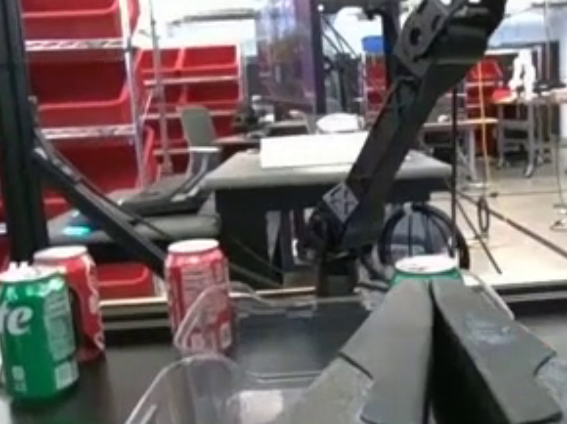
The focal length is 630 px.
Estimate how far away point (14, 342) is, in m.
0.610
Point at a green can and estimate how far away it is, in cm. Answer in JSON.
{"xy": [30, 297], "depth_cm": 60.6}
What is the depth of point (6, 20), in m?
0.726
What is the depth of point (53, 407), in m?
0.601
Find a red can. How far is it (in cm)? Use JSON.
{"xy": [69, 258], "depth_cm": 68.3}
